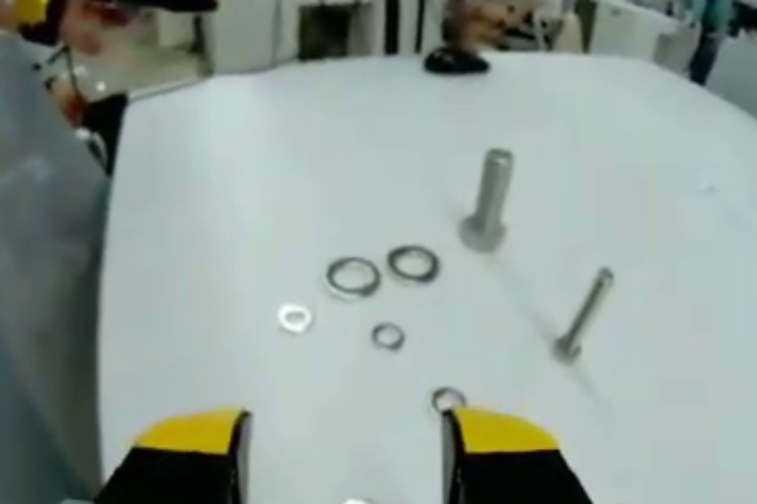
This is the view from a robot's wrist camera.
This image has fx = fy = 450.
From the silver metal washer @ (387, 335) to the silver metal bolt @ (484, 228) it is 10 cm.
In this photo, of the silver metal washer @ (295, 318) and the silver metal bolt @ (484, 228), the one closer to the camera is the silver metal washer.
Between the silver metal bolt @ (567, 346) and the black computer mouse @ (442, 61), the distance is 48 cm.
